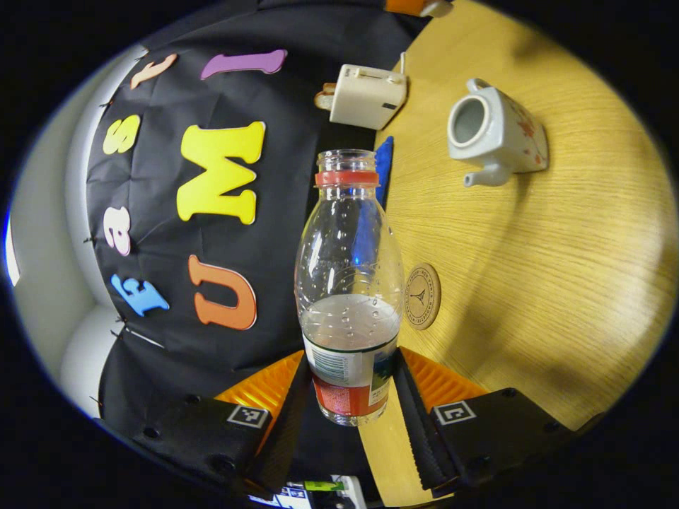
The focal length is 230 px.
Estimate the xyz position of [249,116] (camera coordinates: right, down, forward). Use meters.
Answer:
(-0.294, -0.497, 0.548)

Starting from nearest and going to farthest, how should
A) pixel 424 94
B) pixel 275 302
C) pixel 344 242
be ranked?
pixel 344 242 < pixel 424 94 < pixel 275 302

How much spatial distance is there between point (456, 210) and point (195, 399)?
0.883 feet

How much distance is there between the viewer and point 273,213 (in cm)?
64.8

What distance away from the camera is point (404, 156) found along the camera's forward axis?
1.250 ft

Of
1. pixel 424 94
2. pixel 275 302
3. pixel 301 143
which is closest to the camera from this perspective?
pixel 424 94

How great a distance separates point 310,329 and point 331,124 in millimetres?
690

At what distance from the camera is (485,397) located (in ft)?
0.18

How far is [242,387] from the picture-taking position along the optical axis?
0.08 metres

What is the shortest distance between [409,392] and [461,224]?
0.19 m

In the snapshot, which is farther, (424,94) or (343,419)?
(424,94)

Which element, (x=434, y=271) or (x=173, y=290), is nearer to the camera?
(x=434, y=271)

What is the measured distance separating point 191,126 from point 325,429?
51.55 inches

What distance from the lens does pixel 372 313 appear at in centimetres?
9.5

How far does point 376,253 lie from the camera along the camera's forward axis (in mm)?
95

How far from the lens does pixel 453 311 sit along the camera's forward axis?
19.5cm

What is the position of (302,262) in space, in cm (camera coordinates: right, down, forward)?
(-1.7, 0.4, 10.1)

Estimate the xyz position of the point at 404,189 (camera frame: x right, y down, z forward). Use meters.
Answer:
(0.113, -0.131, 0.373)

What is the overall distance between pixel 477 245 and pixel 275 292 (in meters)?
0.64

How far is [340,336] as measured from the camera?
0.10 metres

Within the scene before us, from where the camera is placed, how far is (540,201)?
0.339 ft

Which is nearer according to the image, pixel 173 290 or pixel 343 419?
pixel 343 419

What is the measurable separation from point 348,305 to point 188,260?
791mm
